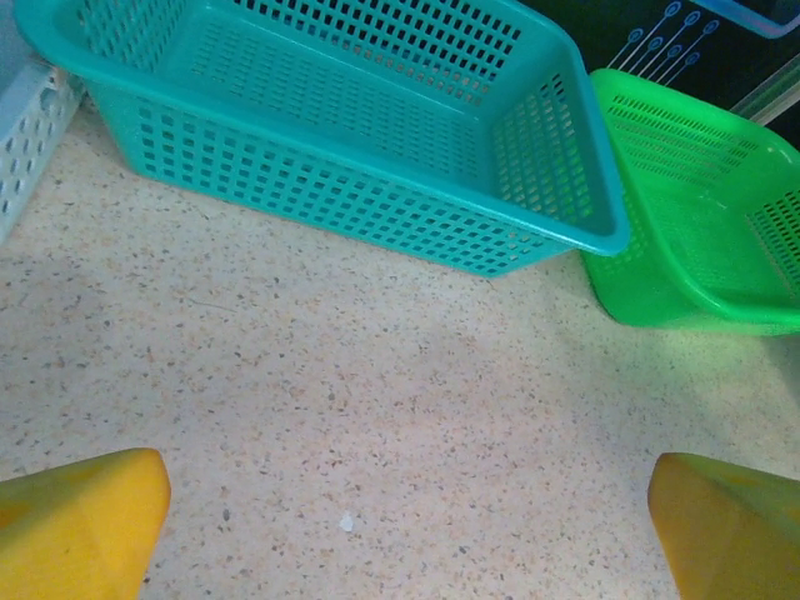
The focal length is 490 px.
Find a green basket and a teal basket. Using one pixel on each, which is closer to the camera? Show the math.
Green basket: pixel (709, 263), depth: about 55.4 cm
Teal basket: pixel (431, 130), depth: about 45.3 cm
Compare the depths: 45.3 < 55.4
Answer: teal basket
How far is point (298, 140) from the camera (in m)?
0.23
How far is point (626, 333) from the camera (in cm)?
44.0
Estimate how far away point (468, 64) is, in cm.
45.5
